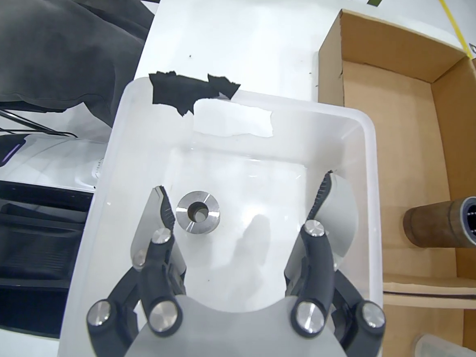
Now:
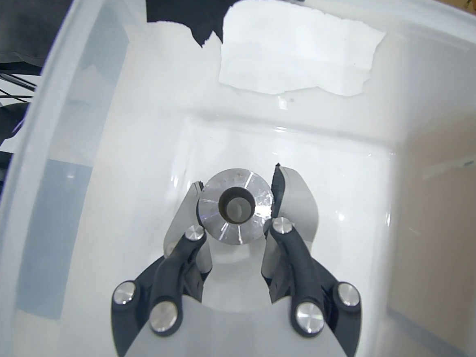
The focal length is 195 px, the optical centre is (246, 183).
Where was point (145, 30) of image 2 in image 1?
[151, 107]
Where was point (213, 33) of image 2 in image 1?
[188, 111]
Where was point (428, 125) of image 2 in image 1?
[318, 151]
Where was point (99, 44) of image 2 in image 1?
[132, 119]
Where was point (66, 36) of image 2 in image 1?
[118, 117]
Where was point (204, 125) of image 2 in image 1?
[182, 154]
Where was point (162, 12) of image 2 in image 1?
[161, 100]
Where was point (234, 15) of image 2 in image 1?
[199, 103]
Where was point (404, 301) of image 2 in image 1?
hidden
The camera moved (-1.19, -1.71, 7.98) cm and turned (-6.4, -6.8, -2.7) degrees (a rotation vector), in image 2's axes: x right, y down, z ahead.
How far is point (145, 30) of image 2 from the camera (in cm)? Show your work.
Same point in image 1: (151, 107)
Lens distortion: too large to triangulate
Estimated depth ≈ 8.5 cm
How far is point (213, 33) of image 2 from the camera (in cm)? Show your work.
Same point in image 1: (188, 111)
Lens distortion: too large to triangulate
Estimated depth ≈ 8.3 cm
